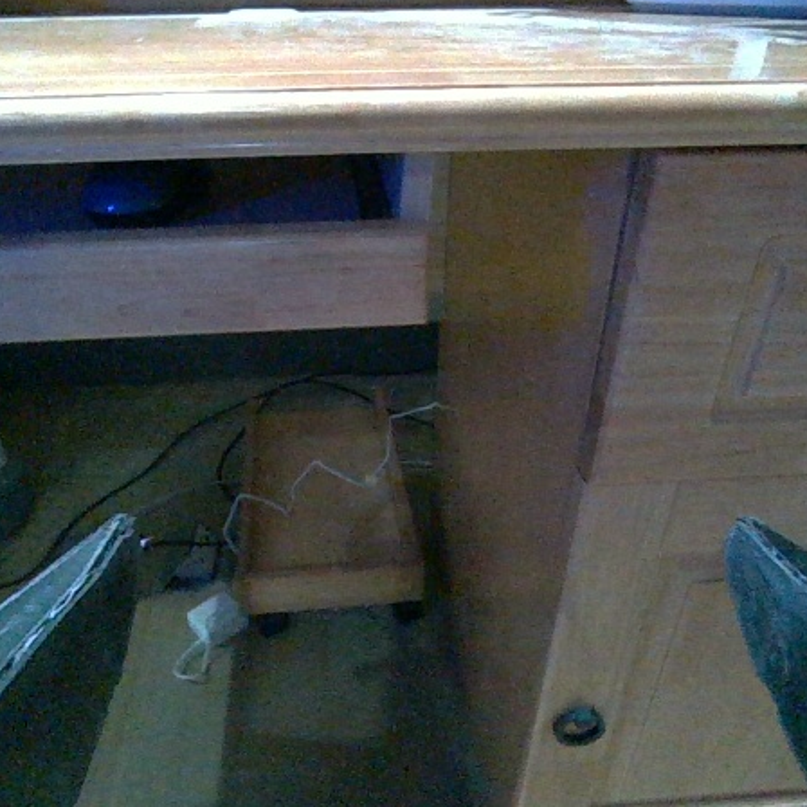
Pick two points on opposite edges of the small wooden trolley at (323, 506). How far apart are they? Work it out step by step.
Real size ~ 22.6 cm
Endpoints: (242, 512), (408, 500)
Size in the image = sqrt((408 - 242)**2 + (512 - 500)**2) = 166 px
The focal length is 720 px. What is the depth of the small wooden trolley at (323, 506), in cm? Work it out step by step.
Distance from the camera = focal length * real size / size in the image = 720 * 22.6 / 166 = 98.0 cm
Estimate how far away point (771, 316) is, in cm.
36.9
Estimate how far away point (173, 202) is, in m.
0.334
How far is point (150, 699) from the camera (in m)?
0.870
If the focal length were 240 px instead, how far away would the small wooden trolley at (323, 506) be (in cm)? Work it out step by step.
Distance from the camera = focal length * real size / size in the image = 240 * 22.6 / 166 = 32.7 cm
